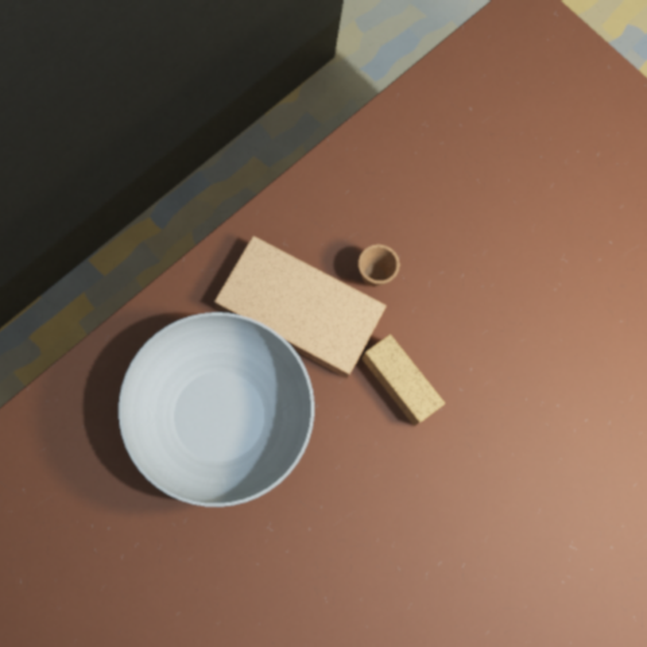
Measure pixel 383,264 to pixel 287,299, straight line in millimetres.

134 mm

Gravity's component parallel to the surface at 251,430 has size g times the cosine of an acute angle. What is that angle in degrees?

90 deg

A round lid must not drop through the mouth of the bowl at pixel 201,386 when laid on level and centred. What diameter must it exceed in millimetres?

216 mm

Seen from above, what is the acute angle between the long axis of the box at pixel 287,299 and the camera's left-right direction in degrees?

28 deg

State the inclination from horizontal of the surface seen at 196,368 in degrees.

27 deg

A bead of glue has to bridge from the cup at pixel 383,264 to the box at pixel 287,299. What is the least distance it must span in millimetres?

16 mm

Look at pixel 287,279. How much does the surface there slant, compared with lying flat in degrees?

0 deg

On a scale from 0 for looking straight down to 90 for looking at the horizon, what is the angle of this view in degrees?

15 deg

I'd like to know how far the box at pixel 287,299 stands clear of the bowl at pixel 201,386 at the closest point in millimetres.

18 mm

